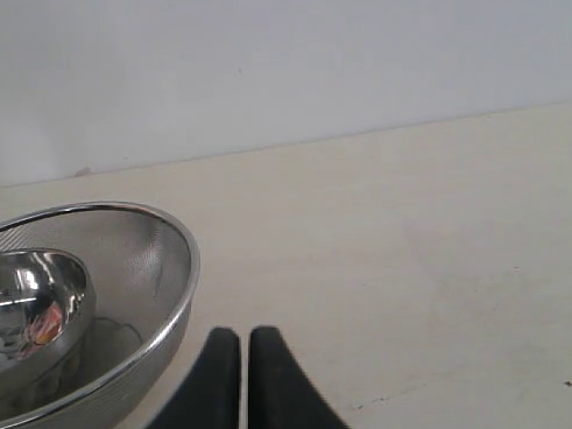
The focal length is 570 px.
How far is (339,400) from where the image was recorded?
34.7cm

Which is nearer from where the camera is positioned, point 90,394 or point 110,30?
point 90,394

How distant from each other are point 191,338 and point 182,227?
8.4 cm

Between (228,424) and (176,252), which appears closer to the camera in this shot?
(228,424)

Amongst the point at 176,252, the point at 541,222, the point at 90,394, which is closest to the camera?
the point at 90,394

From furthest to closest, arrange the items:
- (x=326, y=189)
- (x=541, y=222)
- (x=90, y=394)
(x=326, y=189) > (x=541, y=222) > (x=90, y=394)

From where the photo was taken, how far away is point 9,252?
16.17 inches

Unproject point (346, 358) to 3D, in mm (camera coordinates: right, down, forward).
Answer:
(39, 93, 375)

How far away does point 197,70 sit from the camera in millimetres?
635

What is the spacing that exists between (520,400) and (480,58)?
441 millimetres

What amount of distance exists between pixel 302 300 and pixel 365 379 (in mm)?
90

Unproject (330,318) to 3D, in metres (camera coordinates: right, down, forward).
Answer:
(0.031, 0.074, 0.411)

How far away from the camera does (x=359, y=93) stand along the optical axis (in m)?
0.671

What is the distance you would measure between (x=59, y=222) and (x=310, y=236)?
211 mm

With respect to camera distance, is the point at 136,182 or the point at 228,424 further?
the point at 136,182

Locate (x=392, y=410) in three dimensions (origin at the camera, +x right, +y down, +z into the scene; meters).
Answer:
(0.060, 0.112, 0.336)

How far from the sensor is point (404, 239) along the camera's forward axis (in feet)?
1.602

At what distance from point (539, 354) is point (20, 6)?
56.4cm

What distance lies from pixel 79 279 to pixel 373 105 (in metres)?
0.421

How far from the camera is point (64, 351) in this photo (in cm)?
34.3

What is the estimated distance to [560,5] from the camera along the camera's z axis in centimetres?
64.1

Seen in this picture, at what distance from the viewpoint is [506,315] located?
0.395 metres

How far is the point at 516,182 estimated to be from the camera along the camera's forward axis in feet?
1.804
